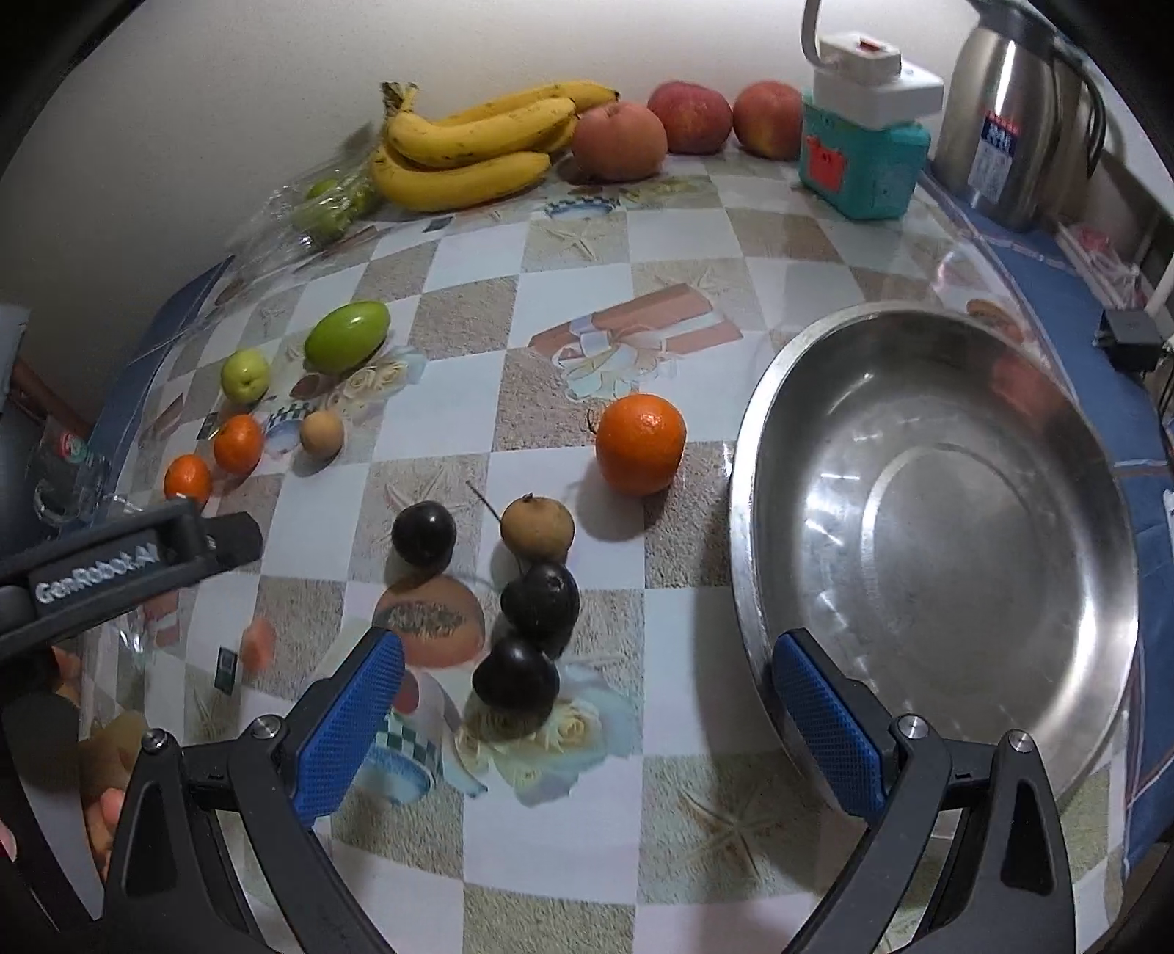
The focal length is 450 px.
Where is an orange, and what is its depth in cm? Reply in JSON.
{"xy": [642, 428], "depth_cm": 14.9}
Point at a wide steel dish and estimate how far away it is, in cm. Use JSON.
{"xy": [927, 508], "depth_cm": 15.2}
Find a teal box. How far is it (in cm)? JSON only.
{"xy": [866, 170], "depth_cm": 19.0}
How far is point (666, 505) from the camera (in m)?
0.174
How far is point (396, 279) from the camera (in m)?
0.266
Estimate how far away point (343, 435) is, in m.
0.211
